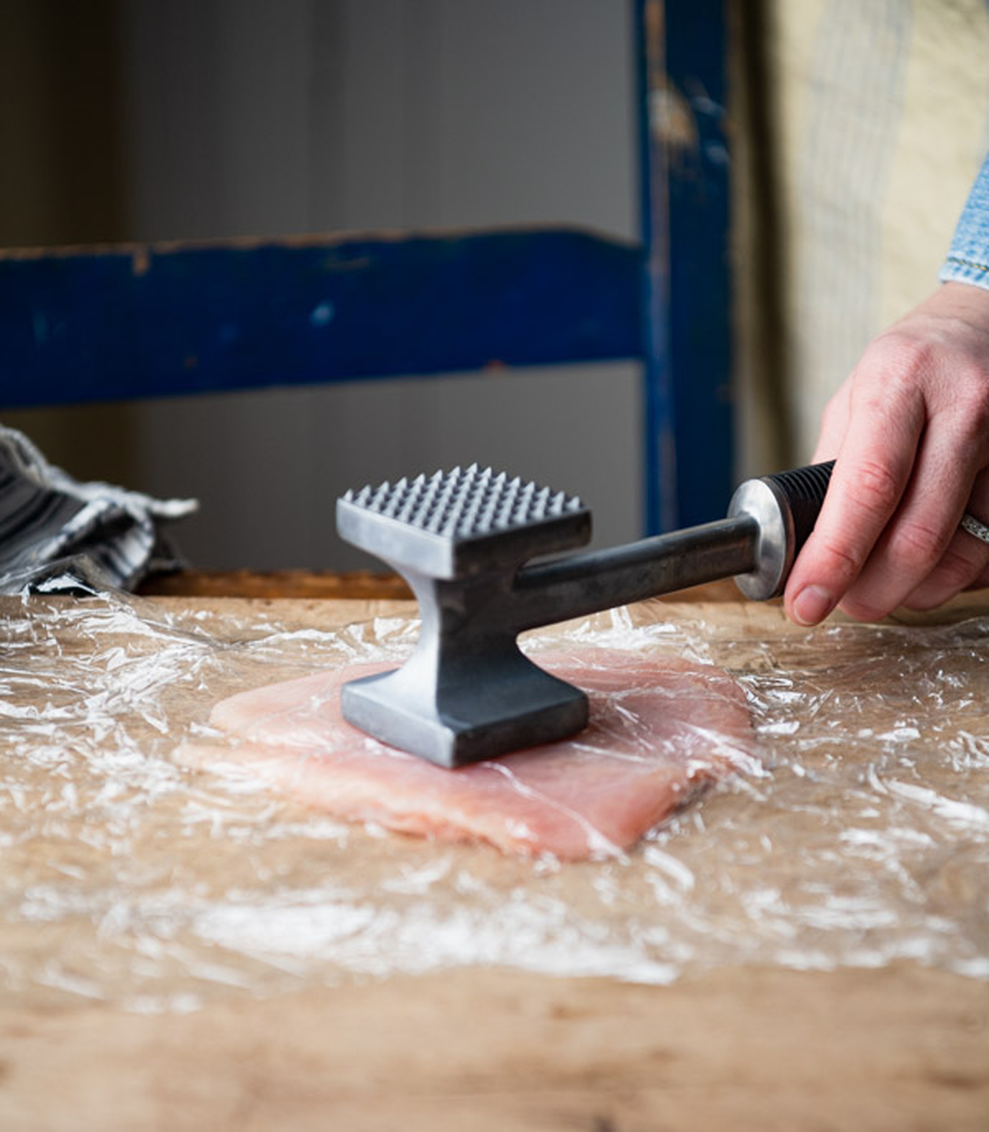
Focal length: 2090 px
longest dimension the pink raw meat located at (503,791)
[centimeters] Maybe 14.4 cm.
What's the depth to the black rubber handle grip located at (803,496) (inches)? It's roughly 23.0 in from the lens.
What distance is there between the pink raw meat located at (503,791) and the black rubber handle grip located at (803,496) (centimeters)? Estimated: 13.2 cm.
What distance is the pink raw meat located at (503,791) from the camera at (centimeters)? It's 51.5 cm away.
